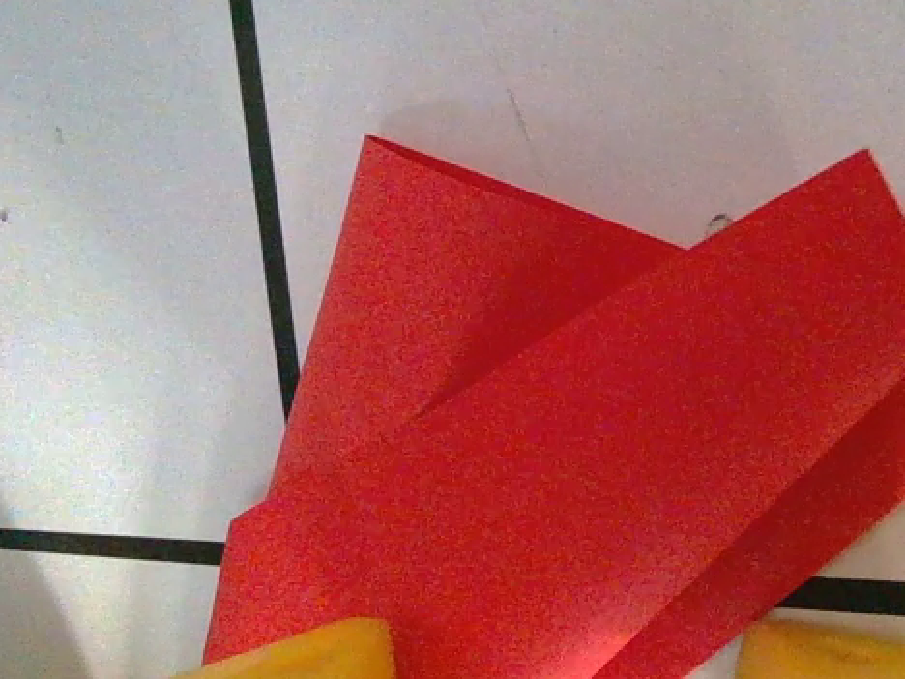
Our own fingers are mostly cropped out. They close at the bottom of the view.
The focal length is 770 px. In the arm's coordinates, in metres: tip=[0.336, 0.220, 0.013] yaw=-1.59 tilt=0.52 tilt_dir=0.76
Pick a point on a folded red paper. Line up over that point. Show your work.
Folded red paper: pixel (596, 482)
Spot straight below the gripper: (573, 655)
Error right in the image ~ 0.007 m
Error up in the image ~ 0.024 m
Image right, in the arm's axes = (cos(yaw), sin(yaw)) = (cos(-1.59), sin(-1.59)) = (-0.019, -1.000)
Image up, in the arm's axes = (-sin(yaw), cos(yaw)) = (1.000, -0.019)
Move = error right * image right + error up * image up = 0.007 * (-0.019, -1.000) + 0.024 * (1.000, -0.019) = (0.024, -0.007) m
Target = tip + move = (0.336, 0.220) + (0.024, -0.007) = (0.360, 0.213) m
Distance to move = sqrt(0.024**2 + (-0.007)**2) = 0.025 m
Lined up to begin with (within 0.02 m)? 0.025 >= 0.02, so no
